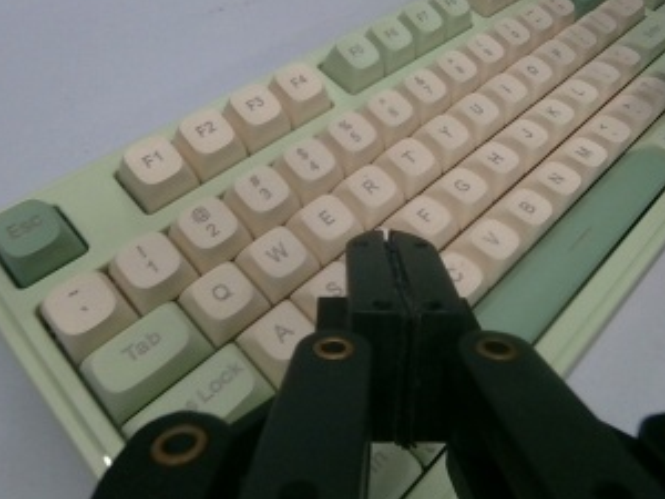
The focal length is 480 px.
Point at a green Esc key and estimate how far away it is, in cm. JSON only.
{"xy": [36, 242], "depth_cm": 12.3}
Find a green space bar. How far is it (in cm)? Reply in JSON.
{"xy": [526, 302], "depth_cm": 13.6}
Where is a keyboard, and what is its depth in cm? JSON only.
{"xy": [506, 127], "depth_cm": 17.9}
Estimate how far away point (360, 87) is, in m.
0.179
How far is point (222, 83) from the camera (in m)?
0.220
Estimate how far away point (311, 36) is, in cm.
24.5
